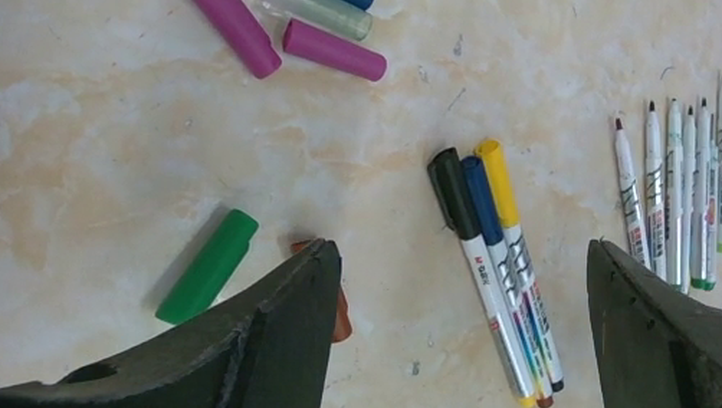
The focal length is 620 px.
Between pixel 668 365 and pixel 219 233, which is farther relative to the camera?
pixel 219 233

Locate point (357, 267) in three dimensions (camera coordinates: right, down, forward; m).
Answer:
(0.000, 0.026, 0.255)

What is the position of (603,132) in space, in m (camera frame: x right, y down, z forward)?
(0.141, -0.041, 0.344)

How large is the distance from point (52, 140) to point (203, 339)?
126mm

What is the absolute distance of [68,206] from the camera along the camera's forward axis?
197 mm

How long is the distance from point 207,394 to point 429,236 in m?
0.204

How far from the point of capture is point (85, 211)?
0.200 metres

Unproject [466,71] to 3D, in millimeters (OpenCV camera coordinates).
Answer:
(49, -61, 281)

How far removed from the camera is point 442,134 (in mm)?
275

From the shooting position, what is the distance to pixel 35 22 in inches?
7.41

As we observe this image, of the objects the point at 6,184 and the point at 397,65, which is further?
the point at 397,65

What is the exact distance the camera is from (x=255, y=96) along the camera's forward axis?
0.740ft

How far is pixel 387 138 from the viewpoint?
258 millimetres

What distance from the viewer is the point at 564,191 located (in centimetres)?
32.6

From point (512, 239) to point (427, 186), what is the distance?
54 mm

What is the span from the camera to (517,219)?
0.292 meters

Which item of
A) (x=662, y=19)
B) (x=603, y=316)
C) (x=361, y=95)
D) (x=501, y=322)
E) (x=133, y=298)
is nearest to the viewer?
(x=603, y=316)

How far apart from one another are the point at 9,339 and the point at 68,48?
0.084 m

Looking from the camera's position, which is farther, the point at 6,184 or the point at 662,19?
the point at 662,19

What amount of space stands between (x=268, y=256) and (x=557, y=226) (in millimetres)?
166

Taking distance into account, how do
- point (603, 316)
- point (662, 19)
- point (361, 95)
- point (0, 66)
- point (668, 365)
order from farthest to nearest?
1. point (662, 19)
2. point (361, 95)
3. point (0, 66)
4. point (603, 316)
5. point (668, 365)

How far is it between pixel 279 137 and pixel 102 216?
2.48 inches

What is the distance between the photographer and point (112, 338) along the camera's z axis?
8.13 inches
